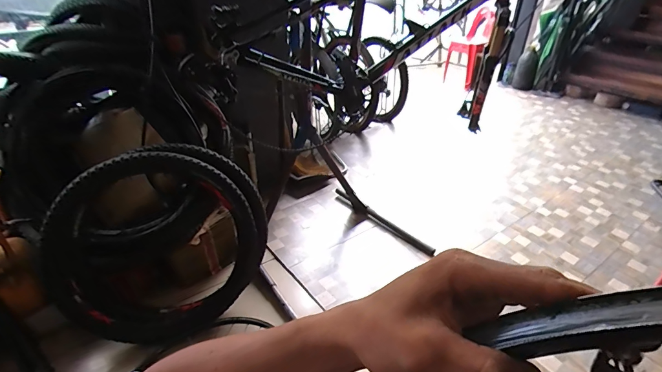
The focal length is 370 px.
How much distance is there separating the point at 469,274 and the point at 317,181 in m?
2.011

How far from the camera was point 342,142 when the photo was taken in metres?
2.781

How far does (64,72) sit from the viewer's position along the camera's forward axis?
3.785ft

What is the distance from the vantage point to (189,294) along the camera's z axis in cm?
149.1

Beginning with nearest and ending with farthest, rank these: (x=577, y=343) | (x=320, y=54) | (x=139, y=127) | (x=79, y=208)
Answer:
(x=577, y=343) → (x=79, y=208) → (x=139, y=127) → (x=320, y=54)

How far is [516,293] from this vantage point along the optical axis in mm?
196

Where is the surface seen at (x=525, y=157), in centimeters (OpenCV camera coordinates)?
(137.6, -19.9, 262.2)

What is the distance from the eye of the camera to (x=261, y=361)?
27.9cm

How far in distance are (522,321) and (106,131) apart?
149.6cm

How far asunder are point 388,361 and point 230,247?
1.454 metres

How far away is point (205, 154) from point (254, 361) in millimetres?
1137

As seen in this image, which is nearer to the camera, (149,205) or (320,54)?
(149,205)

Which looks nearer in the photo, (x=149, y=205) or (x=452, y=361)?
(x=452, y=361)

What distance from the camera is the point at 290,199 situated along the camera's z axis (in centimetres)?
208.4

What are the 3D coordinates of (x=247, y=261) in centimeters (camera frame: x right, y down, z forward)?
(-33.6, 30.4, 149.5)

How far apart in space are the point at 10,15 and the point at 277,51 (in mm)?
1305

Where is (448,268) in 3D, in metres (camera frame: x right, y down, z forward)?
(0.067, 0.047, 0.211)

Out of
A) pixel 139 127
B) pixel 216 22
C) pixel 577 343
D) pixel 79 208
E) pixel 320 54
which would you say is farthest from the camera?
pixel 320 54

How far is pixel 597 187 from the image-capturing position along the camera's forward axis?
7.462 ft

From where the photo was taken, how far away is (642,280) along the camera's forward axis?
5.270 feet

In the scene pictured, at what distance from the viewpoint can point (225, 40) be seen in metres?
1.096

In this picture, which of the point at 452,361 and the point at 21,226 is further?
the point at 21,226

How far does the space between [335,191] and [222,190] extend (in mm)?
918
